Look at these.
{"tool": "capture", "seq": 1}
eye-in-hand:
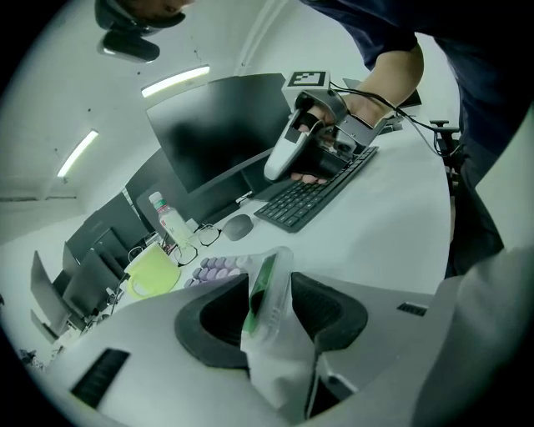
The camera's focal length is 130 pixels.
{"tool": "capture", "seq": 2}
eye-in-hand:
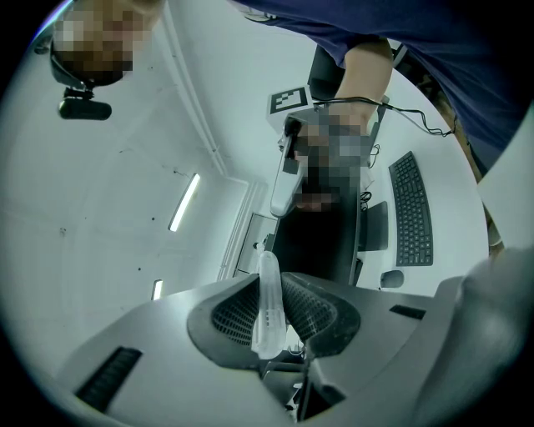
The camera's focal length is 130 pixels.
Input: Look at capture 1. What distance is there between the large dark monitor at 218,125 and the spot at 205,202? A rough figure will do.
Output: Straight-line distance, the large dark monitor at 218,125 to the spot at 205,202: 29 cm.
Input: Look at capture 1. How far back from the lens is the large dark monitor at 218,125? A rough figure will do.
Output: In camera coordinates, the large dark monitor at 218,125 has a depth of 31 cm.
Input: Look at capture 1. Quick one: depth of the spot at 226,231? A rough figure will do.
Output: The distance from the camera to the spot at 226,231 is 25 cm.
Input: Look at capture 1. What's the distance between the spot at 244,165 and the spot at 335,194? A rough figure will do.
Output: Going straight from the spot at 244,165 to the spot at 335,194 covers 26 cm.
